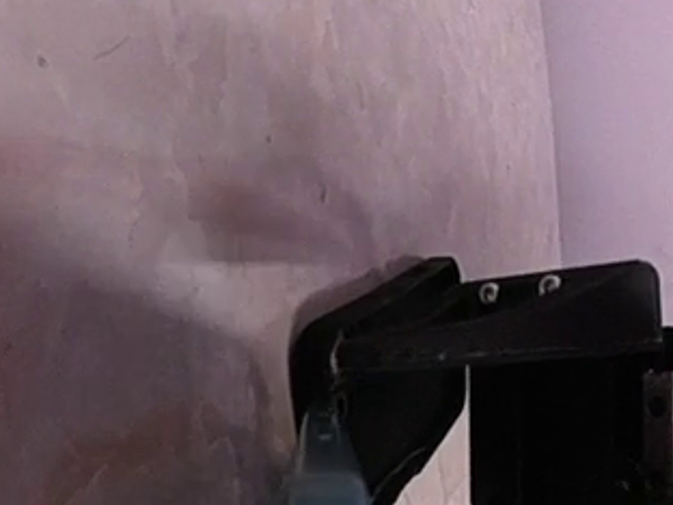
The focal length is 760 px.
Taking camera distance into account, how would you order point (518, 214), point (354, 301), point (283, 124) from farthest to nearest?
point (518, 214) → point (354, 301) → point (283, 124)

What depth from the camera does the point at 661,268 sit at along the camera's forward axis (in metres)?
0.78

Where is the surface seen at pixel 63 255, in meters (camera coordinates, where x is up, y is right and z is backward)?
(0.000, -0.054, -0.145)

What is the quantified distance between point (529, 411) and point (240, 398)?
3.25 inches

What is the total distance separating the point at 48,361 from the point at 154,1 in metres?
0.09

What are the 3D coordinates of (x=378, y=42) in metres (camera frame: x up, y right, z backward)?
(0.088, 0.018, -0.312)

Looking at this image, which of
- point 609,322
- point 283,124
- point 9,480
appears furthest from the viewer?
point 283,124

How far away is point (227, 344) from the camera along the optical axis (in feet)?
0.65

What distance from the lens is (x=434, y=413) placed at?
1.070ft

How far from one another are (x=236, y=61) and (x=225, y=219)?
4.6 centimetres

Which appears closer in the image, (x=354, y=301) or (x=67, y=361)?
(x=67, y=361)

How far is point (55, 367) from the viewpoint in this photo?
5.54 inches

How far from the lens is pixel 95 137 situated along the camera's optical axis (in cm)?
15.5

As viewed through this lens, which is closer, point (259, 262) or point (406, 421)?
point (259, 262)

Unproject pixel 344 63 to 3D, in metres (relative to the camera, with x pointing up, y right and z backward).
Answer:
(0.069, 0.003, -0.275)

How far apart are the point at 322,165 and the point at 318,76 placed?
3.0 centimetres

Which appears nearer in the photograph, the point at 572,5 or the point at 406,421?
the point at 406,421

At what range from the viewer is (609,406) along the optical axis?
197 millimetres

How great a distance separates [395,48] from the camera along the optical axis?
329 mm

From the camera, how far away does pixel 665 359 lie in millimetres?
191

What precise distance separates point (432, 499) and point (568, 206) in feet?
1.80

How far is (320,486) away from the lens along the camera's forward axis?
0.07 metres

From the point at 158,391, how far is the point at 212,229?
0.04 meters
